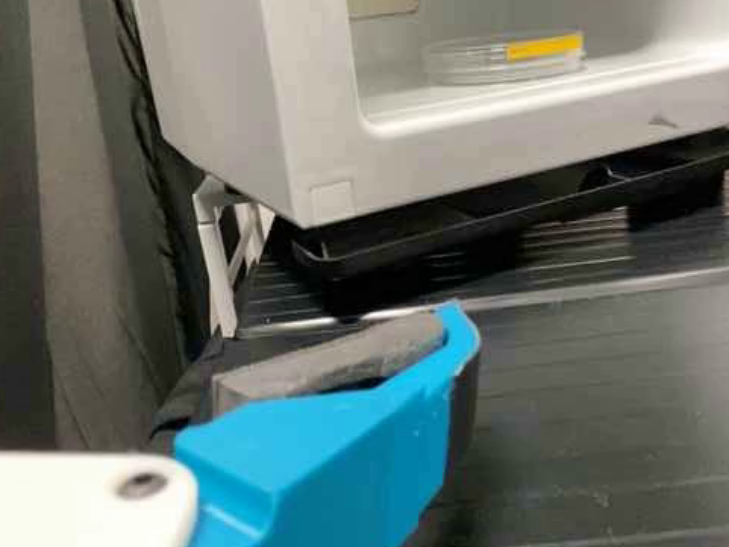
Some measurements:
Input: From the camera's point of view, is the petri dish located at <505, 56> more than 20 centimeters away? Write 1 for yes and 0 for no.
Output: 1
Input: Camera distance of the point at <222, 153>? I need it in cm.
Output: 34.6 centimeters
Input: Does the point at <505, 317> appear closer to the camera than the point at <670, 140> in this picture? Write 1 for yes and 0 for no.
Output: 1
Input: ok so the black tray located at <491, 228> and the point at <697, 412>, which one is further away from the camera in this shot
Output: The black tray located at <491, 228>
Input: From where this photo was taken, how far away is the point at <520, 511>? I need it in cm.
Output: 17.1 centimeters
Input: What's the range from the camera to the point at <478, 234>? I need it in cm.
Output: 31.2 centimeters
